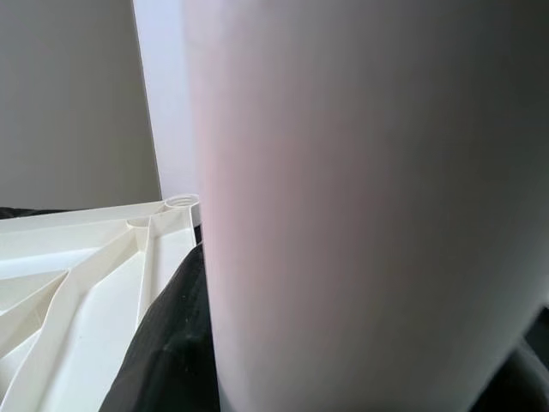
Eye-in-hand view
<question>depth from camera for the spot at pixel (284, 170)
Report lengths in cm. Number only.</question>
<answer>5</answer>
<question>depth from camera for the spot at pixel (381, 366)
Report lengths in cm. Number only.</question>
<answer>6</answer>
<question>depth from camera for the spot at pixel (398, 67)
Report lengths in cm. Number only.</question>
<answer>5</answer>
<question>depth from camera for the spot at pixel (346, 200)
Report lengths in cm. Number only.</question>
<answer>5</answer>
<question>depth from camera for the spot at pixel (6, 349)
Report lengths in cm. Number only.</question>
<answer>27</answer>
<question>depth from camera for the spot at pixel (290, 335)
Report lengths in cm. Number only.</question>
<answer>6</answer>
